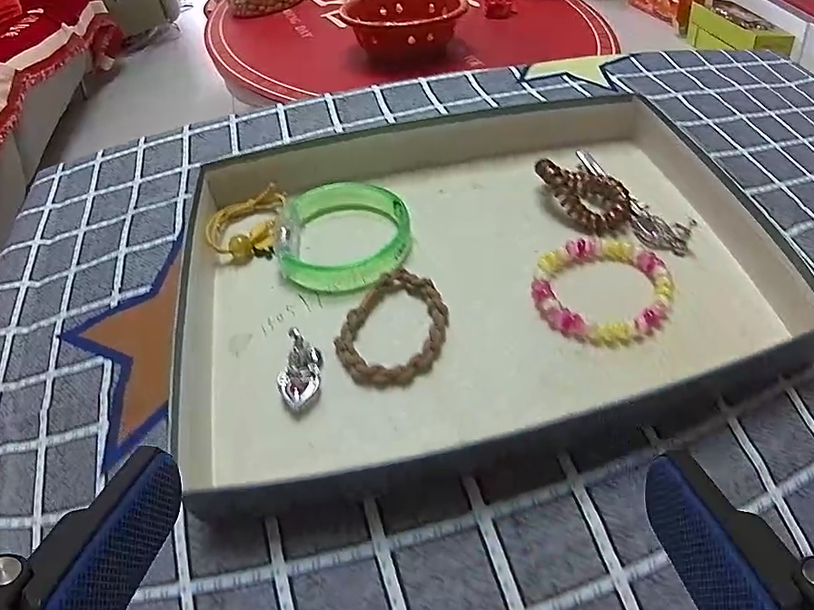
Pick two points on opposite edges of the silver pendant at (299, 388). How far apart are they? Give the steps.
Physical size: about 3.7 cm
Opposite edges: (297, 417), (303, 335)
Size in the image = sqrt((303 - 297)^2 + (417 - 335)^2) = 82 px
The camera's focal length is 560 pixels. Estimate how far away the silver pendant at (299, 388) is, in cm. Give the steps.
Depth = focal length * physical size / size in the image = 560 * 3.7 / 82 = 25.3 cm
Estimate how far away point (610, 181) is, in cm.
30.7
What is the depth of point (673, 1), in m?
1.863
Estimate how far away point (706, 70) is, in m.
0.449
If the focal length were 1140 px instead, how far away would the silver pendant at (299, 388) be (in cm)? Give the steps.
Depth = focal length * physical size / size in the image = 1140 * 3.7 / 82 = 51.4 cm
